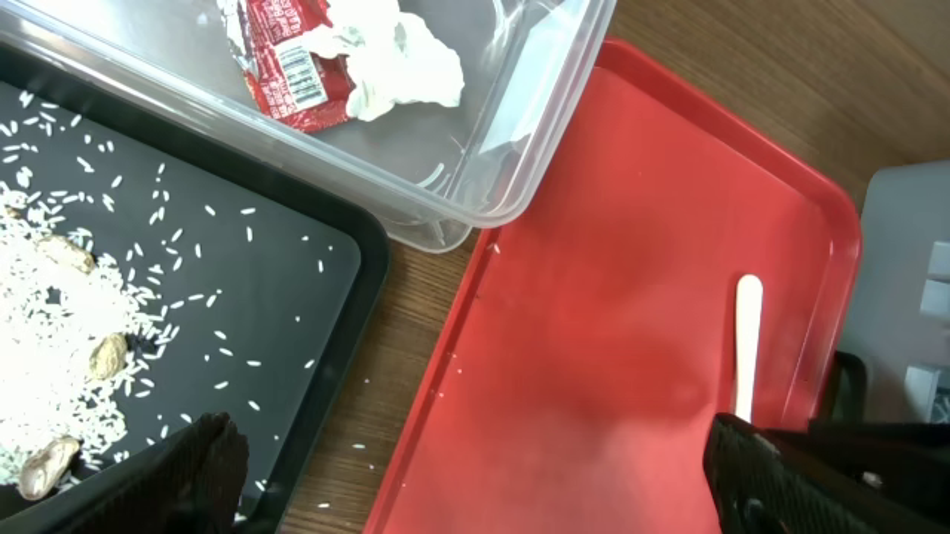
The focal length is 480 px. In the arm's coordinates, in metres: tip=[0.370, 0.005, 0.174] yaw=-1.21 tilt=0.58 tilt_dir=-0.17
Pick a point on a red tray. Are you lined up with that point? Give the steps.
Red tray: pixel (575, 390)
Where the gripper would land: (370, 339)
Gap right in the picture ≈ 0.131 m
Gap up in the picture ≈ -0.036 m
Picture right, in the arm's axes = (cos(yaw), sin(yaw)) = (cos(-1.21), sin(-1.21)) = (0.353, -0.936)
Picture up, in the arm's axes = (-sin(yaw), cos(yaw)) = (0.936, 0.353)
Move = gap right × picture right + gap up × picture up = 0.131 × (0.353, -0.936) + (-0.036) × (0.936, 0.353) = (0.013, -0.135) m
Goal = tip + move = (0.370, 0.005) + (0.013, -0.135) = (0.383, -0.130) m
Length of the move = √(0.013² + (-0.135)²) = 0.136 m
Lined up (within 0.02 m)? 0.136 ≥ 0.02, so no
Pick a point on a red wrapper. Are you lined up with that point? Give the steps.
Red wrapper: pixel (302, 86)
Where the gripper would land: (370, 339)
Gap right in the picture ≈ -0.038 m
Gap up in the picture ≈ 0.131 m
Picture right, in the arm's axes = (cos(yaw), sin(yaw)) = (cos(-1.21), sin(-1.21)) = (0.353, -0.936)
Picture up, in the arm's axes = (-sin(yaw), cos(yaw)) = (0.936, 0.353)
Move = gap right × picture right + gap up × picture up = -0.038 × (0.353, -0.936) + 0.131 × (0.936, 0.353) = (0.109, 0.082) m
Goal = tip + move = (0.370, 0.005) + (0.109, 0.082) = (0.479, 0.087) m
Length of the move = √(0.109² + 0.082²) = 0.136 m
Lined up (within 0.02 m)? 0.136 ≥ 0.02, so no
